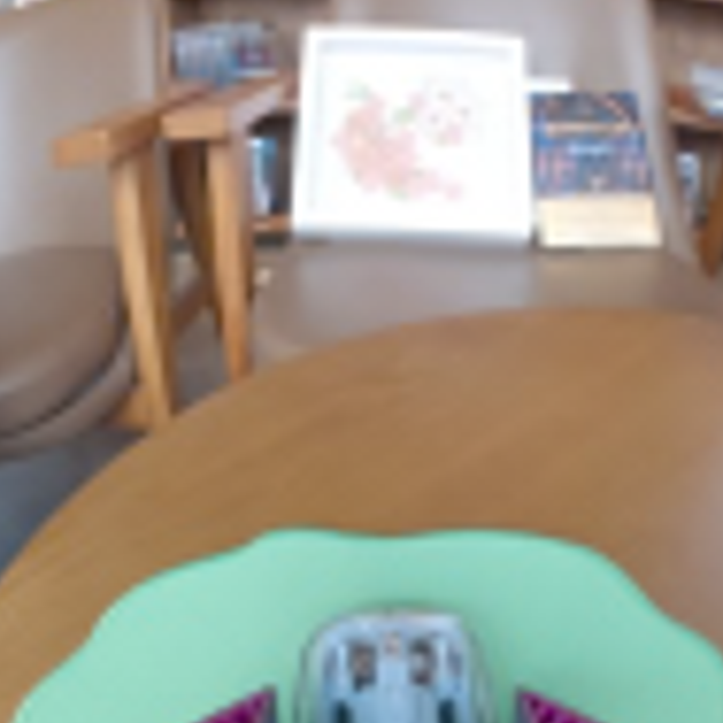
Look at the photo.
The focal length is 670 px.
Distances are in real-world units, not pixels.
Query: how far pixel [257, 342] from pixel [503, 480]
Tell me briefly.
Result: 15.3 in or so.
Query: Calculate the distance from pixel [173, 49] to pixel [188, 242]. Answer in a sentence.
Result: My estimate is 36.3 in.
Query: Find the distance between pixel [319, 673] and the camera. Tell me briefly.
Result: Around 7.9 in.
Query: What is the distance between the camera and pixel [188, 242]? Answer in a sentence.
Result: Pixel [188, 242] sits about 45.2 in away.
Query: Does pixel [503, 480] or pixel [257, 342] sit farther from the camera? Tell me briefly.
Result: Farther: pixel [257, 342]
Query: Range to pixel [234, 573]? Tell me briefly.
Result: 10.1 in, roughly.
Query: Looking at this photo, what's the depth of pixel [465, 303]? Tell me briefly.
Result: Depth: 26.5 in.
